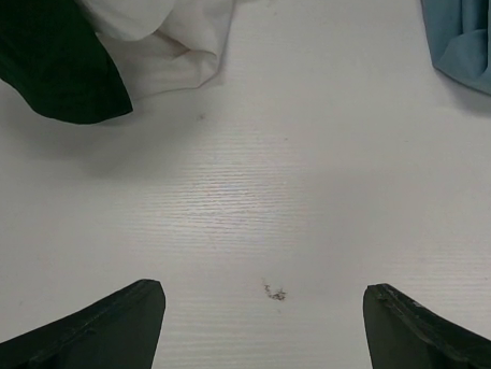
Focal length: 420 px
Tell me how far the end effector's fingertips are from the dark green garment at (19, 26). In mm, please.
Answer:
203 mm
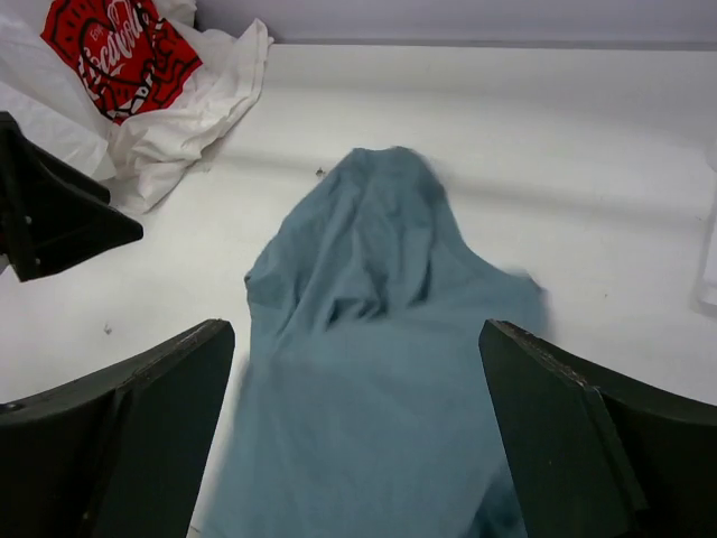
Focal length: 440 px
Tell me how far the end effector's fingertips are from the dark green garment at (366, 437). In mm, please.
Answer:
316 mm
